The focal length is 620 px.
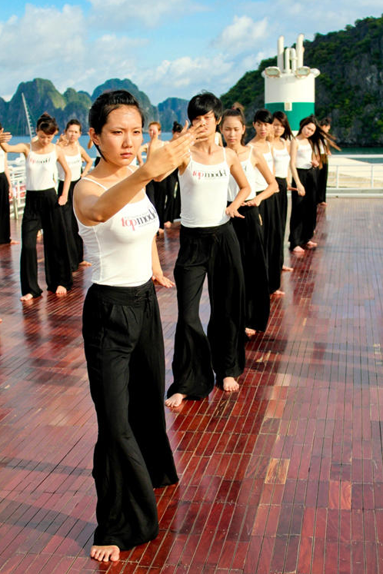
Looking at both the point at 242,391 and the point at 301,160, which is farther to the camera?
the point at 301,160

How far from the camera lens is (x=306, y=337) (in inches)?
225

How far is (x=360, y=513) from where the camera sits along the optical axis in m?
3.03

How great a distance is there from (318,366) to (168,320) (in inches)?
74.9

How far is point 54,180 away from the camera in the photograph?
7.68 m

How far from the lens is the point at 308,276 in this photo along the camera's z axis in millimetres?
8164

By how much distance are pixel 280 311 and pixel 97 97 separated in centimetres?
438

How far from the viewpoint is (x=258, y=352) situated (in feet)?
17.8

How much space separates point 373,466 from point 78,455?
1706 millimetres

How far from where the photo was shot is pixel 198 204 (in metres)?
4.26

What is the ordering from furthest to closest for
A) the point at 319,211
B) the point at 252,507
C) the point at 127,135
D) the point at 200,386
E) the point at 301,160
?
the point at 319,211 → the point at 301,160 → the point at 200,386 → the point at 252,507 → the point at 127,135

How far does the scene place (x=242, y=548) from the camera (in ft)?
9.22

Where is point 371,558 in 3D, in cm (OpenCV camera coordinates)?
(78, 118, 270)

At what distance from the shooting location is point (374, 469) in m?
3.42

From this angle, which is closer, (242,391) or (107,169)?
(107,169)

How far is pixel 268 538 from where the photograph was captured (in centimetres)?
287

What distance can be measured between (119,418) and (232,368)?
2.12 metres

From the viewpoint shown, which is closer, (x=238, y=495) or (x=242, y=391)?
(x=238, y=495)

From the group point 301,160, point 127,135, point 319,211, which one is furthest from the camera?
point 319,211

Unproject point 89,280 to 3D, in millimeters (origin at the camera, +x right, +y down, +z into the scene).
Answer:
(-1339, -91, 8156)

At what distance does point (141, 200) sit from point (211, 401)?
7.14ft

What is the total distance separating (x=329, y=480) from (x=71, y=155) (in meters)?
6.24

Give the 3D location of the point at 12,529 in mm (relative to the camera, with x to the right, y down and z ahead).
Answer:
(-872, 1185, 3028)
